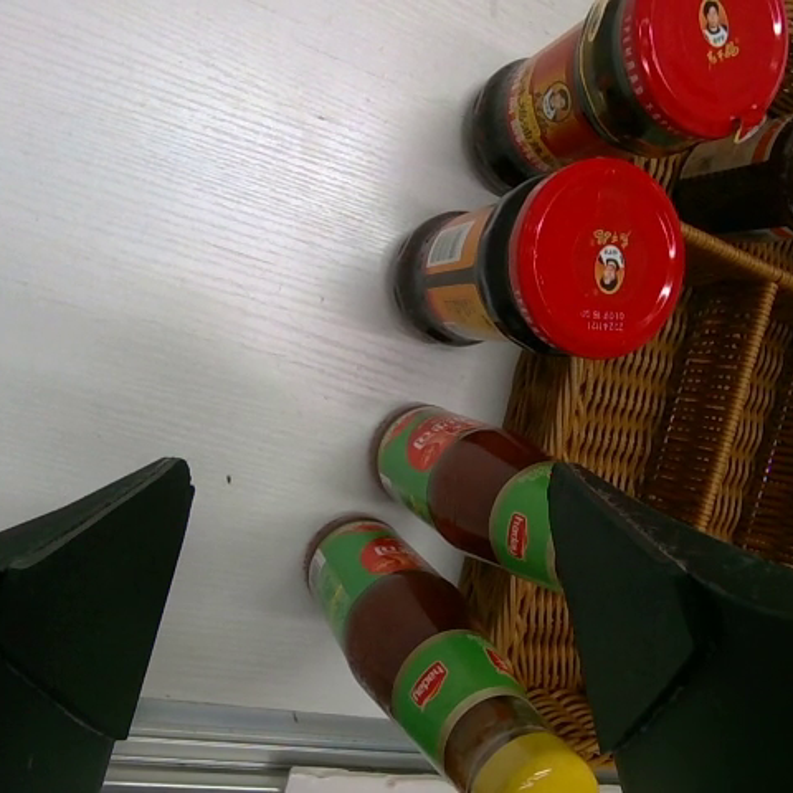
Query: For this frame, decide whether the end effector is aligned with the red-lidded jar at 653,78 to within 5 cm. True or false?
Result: false
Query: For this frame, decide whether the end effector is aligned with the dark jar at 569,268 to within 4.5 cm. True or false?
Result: false
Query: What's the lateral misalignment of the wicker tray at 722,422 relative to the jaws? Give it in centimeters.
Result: right: 18.0 cm
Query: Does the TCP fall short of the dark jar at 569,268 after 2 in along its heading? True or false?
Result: true
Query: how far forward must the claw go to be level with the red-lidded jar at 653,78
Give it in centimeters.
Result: 13.6 cm
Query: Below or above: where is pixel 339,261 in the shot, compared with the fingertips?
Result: above
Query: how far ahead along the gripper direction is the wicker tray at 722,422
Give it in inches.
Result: 5.0 in
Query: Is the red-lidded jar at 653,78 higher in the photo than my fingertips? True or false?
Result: true
